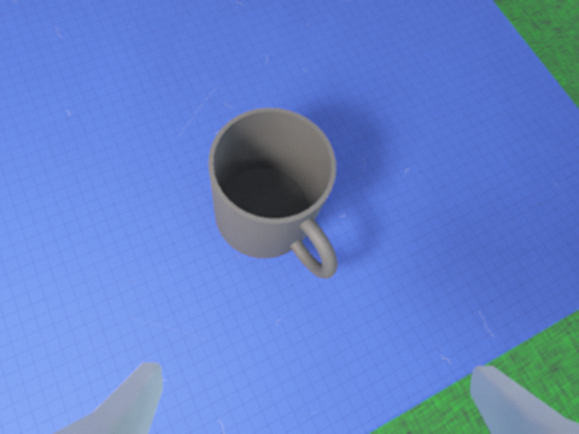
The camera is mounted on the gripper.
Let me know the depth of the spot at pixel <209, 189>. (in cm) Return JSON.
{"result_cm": 35.1}
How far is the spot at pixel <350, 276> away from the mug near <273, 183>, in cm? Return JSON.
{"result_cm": 9.8}
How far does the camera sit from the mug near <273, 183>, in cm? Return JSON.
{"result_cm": 35.5}
